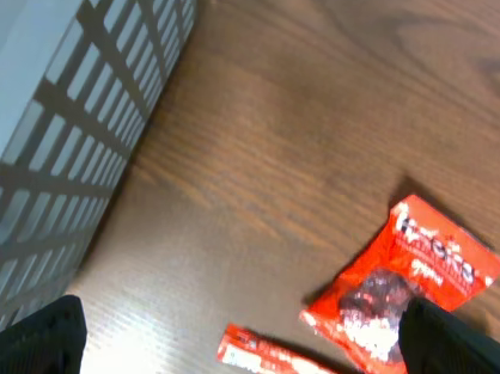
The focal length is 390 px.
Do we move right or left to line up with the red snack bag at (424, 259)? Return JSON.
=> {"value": "right"}
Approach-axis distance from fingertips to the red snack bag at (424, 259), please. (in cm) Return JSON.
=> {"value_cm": 21.1}
